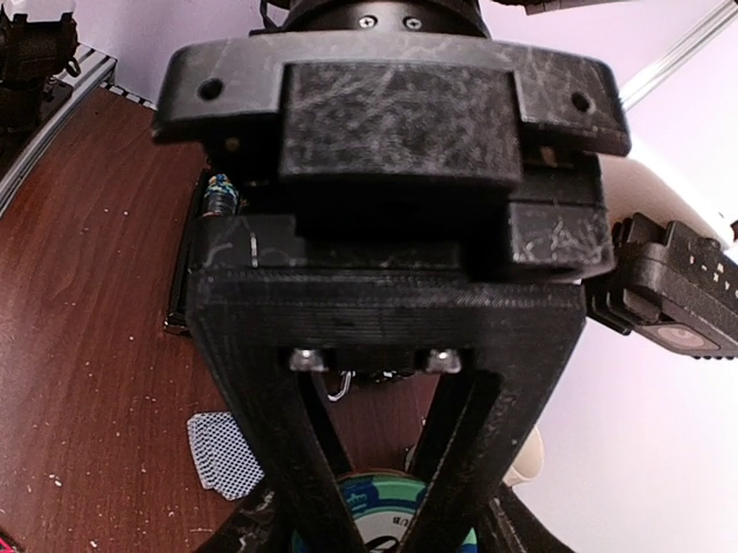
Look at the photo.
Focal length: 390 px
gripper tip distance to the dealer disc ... 1.9 cm.
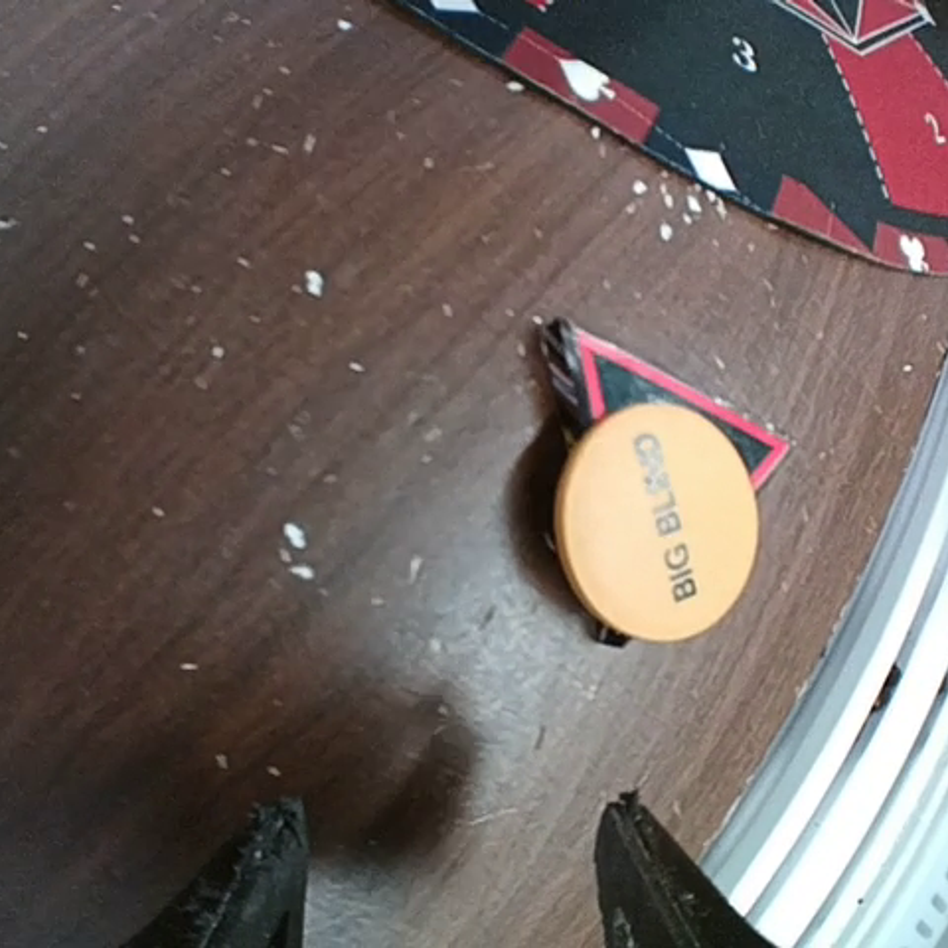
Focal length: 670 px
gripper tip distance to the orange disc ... 7.2 cm.
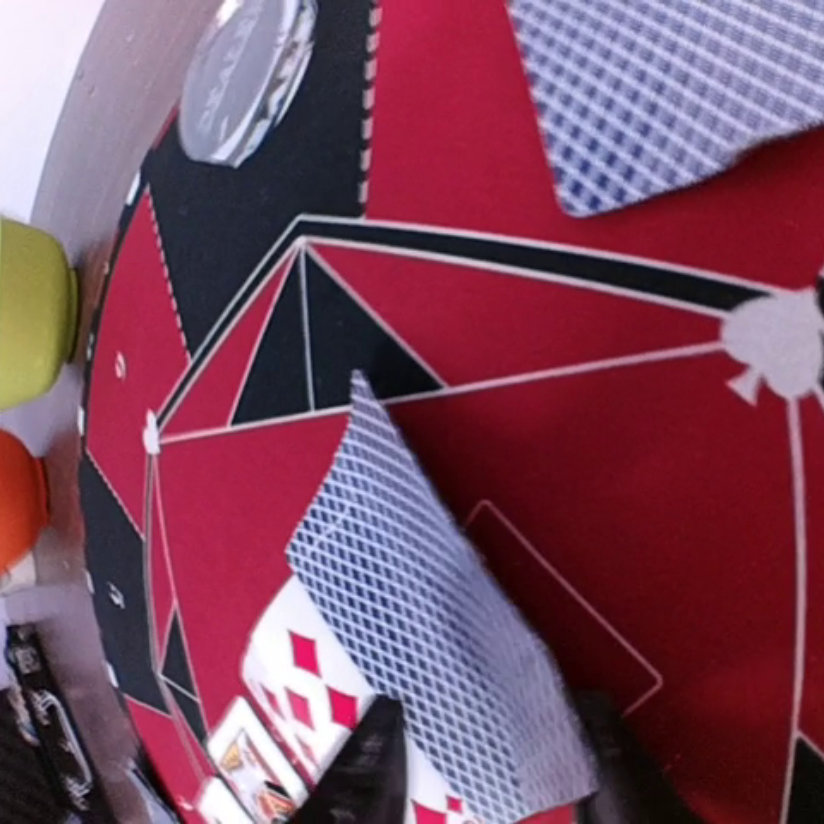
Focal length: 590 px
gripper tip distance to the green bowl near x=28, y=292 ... 28.2 cm.
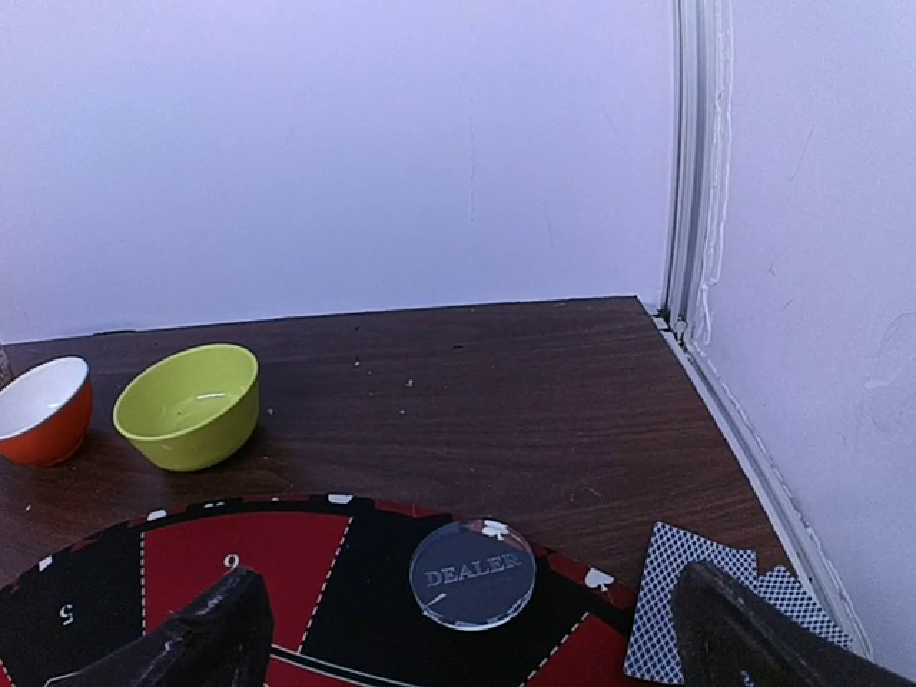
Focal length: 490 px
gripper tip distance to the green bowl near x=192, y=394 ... 32.8 cm.
